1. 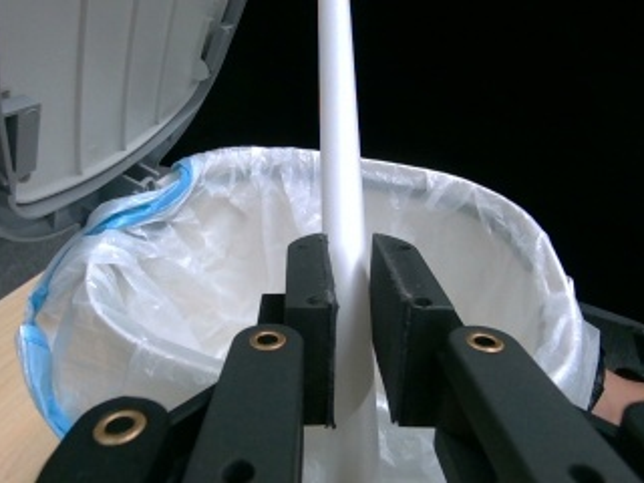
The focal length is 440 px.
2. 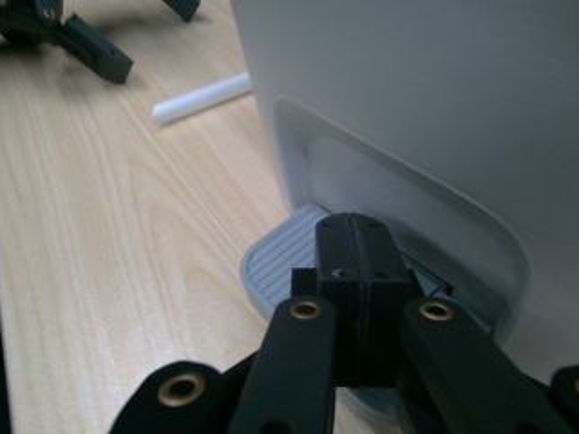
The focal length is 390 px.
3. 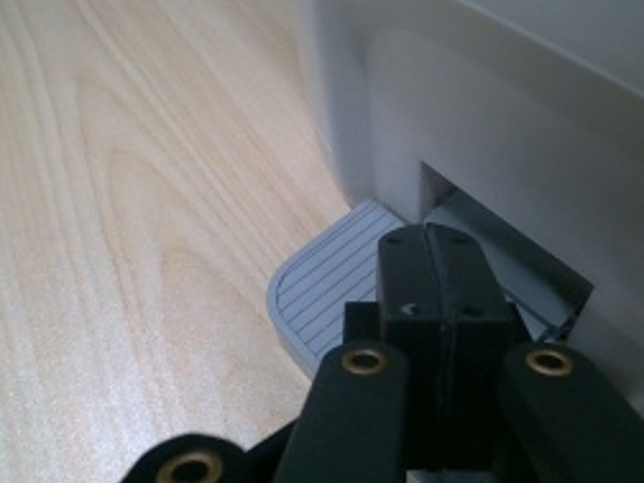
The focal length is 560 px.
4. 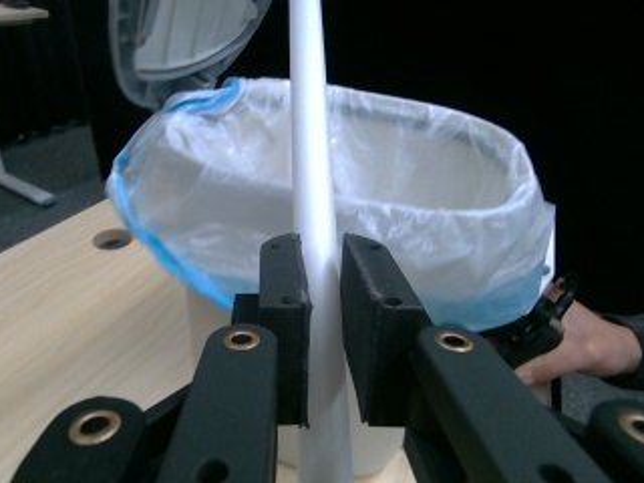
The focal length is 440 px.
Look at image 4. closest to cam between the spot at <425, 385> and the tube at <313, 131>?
spot at <425, 385>

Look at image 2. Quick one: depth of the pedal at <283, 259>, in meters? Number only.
0.102

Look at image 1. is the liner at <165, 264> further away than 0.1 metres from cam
Yes

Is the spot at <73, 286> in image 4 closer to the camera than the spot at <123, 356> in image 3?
No

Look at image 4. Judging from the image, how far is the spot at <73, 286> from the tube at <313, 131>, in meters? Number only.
0.424

